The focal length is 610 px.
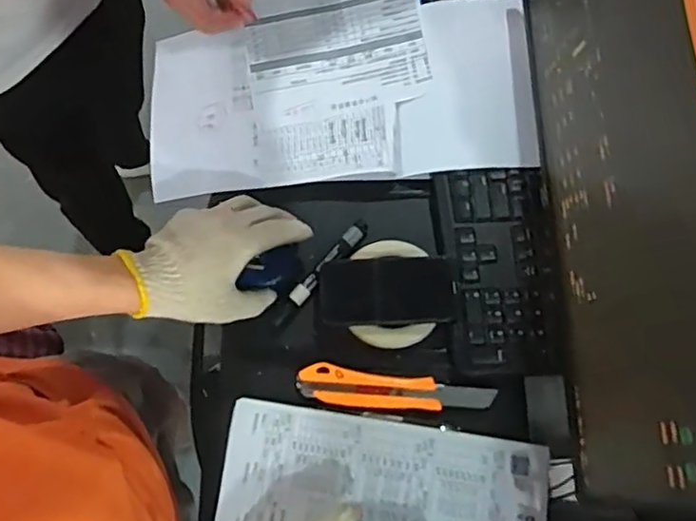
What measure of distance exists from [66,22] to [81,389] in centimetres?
45.8

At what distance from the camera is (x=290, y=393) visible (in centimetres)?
59.6

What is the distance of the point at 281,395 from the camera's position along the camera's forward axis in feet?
1.962

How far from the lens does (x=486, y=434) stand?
1.932 feet

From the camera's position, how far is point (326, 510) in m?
0.573

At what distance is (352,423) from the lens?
1.931 feet

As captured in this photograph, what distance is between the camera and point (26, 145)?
0.958 m

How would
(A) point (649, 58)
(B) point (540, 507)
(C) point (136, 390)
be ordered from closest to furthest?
(B) point (540, 507) < (A) point (649, 58) < (C) point (136, 390)

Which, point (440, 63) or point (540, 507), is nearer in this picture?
point (540, 507)

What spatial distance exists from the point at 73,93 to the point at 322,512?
752 millimetres

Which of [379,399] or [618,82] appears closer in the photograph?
[379,399]

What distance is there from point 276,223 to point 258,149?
5.03 inches

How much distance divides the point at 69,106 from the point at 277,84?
45.3 cm

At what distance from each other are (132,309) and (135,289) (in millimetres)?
19

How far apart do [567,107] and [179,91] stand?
0.420 meters

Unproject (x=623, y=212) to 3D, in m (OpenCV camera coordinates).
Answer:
(0.288, -0.051, 0.664)

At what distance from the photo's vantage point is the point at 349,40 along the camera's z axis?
707 mm

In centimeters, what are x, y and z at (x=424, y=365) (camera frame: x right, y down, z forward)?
(7.4, 10.2, 60.6)

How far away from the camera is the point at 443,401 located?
59.4cm

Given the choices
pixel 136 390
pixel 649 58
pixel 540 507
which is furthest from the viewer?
pixel 136 390

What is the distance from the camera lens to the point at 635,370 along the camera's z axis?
23.49 inches

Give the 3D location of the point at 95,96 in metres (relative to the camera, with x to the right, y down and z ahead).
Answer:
(-0.409, -0.265, 0.964)
